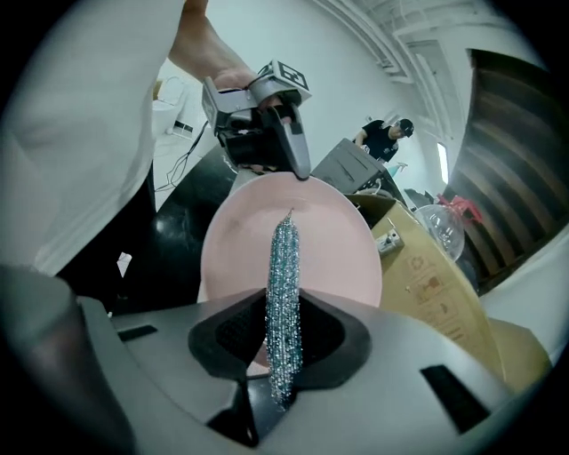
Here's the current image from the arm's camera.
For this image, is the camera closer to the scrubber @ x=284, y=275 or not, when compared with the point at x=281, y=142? yes
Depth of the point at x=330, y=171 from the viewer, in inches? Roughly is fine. approx. 35 in
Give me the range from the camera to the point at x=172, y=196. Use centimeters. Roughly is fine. approx. 17 cm
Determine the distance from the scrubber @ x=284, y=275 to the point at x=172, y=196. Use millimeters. approx. 208 mm
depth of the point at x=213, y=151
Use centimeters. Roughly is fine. approx. 29 cm
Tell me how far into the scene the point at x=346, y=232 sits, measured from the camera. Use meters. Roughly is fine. approx. 0.21 m
